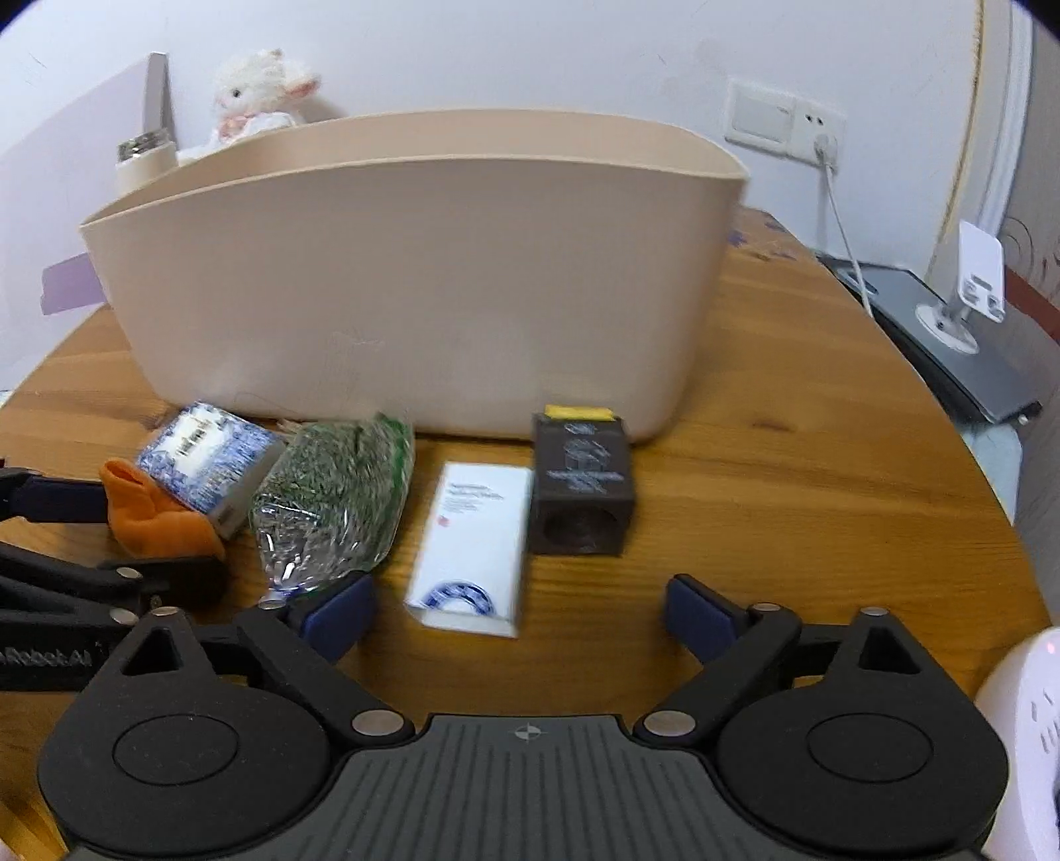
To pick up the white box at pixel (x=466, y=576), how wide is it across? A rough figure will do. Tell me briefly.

Approximately 3 centimeters.

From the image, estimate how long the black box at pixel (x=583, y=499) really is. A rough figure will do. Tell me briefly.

Maybe 5 centimeters.

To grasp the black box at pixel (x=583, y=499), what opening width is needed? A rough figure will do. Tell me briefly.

Close to 3 centimeters.

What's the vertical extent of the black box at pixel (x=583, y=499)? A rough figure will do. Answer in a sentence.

It's 3 centimeters tall.

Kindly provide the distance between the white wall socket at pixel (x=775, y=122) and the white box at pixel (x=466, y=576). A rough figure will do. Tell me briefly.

roughly 66 centimeters

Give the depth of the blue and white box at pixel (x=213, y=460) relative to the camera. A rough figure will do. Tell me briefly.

About 17 centimeters from the camera.

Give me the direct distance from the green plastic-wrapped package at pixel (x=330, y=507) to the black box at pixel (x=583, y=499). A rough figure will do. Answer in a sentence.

It comes to 8 centimeters.

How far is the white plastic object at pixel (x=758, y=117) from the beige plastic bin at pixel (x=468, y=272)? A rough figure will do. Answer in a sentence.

I'd say 59 centimeters.

